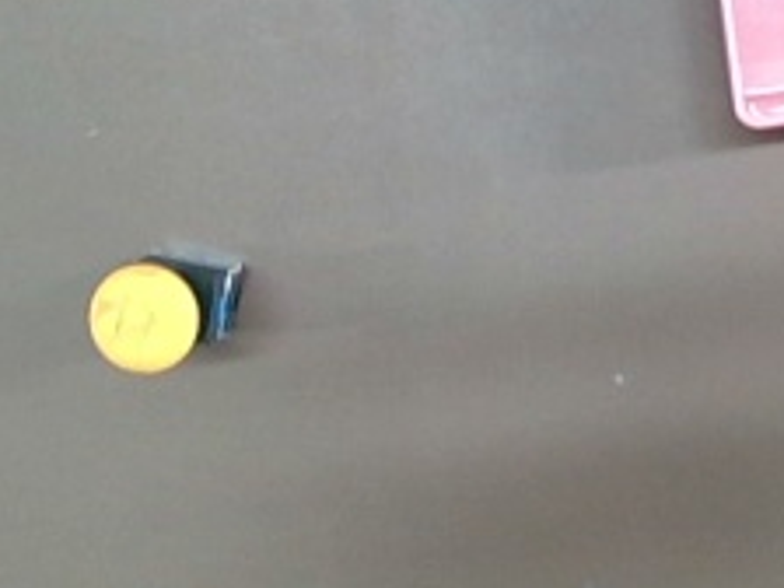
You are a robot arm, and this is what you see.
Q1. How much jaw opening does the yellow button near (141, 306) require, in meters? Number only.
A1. 0.040

